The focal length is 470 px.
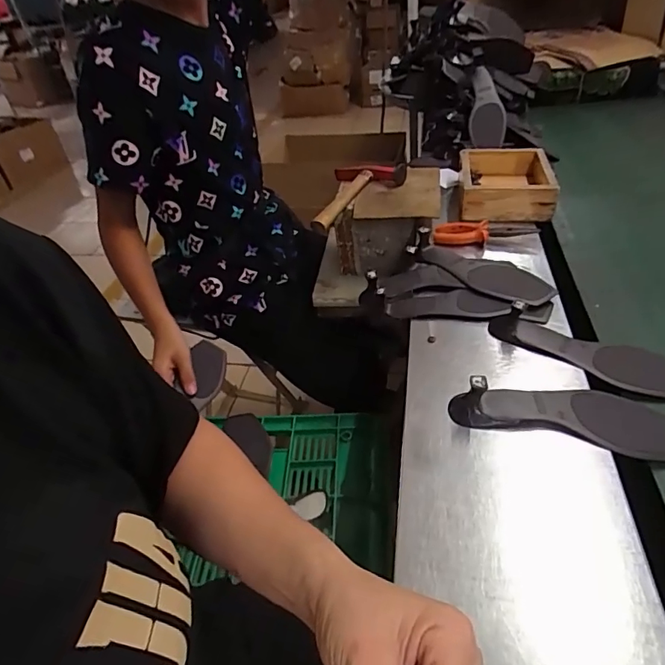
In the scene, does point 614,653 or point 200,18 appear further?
point 200,18

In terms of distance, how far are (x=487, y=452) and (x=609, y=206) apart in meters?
0.666

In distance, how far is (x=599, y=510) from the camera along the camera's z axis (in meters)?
0.408

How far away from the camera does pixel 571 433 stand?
47.3 cm

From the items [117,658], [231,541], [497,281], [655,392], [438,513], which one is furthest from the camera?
[497,281]

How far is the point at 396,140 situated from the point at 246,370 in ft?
3.127

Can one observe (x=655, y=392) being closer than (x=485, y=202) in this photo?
Yes

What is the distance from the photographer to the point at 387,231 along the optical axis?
2.869 feet

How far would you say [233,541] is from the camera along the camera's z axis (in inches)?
12.72

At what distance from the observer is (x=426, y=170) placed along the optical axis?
97.9 cm

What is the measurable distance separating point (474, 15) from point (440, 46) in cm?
10.8

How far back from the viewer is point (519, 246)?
75.4 cm

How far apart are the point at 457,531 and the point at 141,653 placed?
27.8 centimetres

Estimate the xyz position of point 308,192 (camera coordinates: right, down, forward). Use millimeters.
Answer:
(-82, -468, 1584)

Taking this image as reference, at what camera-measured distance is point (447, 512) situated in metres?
0.425

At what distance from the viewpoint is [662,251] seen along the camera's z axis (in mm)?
793

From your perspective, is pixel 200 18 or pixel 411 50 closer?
pixel 200 18

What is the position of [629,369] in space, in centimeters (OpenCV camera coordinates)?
(33.7, 4.2, 53.8)

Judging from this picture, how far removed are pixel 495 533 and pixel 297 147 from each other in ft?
4.955

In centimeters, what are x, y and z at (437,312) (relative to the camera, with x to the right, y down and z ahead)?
(14.2, -2.7, 64.2)

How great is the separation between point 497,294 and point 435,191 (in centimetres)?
29.9

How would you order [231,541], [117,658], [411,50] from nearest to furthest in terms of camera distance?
[117,658]
[231,541]
[411,50]

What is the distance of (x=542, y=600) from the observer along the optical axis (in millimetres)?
358
